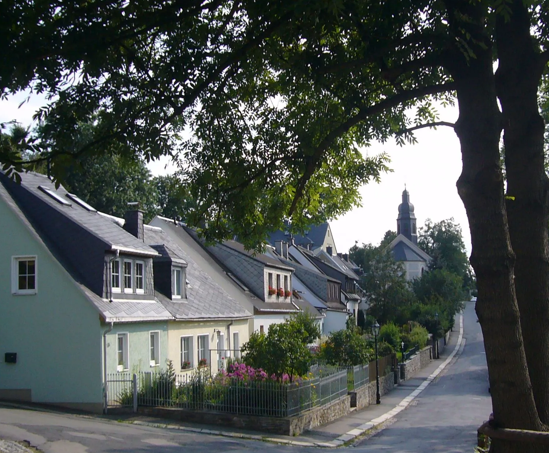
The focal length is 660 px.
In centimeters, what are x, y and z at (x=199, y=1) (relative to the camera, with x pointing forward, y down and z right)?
(809, -274, -91)

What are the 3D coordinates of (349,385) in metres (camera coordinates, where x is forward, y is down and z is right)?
(26.84, 6.41, 3.02)

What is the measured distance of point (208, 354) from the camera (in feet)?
93.9

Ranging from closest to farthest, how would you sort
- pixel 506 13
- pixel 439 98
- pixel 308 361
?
pixel 506 13
pixel 439 98
pixel 308 361

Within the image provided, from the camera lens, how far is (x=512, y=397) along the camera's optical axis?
6766 mm

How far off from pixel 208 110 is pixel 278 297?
30265mm

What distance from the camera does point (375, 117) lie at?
1081cm

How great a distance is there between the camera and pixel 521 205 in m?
7.75

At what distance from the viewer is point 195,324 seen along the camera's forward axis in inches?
1084

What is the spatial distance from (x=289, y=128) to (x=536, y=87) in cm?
421

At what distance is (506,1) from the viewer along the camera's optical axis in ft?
25.4

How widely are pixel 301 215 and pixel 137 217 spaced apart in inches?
649

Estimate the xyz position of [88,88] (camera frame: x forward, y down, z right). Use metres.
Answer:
(8.73, -1.81, -2.45)

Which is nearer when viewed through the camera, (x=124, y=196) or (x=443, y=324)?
(x=124, y=196)

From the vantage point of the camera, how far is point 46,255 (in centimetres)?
2149

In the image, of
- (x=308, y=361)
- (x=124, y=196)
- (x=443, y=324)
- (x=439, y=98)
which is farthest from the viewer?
(x=443, y=324)

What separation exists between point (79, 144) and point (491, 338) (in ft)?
18.9

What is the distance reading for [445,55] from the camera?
778 centimetres

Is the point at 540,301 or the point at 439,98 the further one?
the point at 439,98

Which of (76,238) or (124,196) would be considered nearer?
(76,238)

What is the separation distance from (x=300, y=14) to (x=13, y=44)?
316cm

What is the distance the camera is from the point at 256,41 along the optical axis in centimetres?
856

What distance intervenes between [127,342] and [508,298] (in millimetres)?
17418
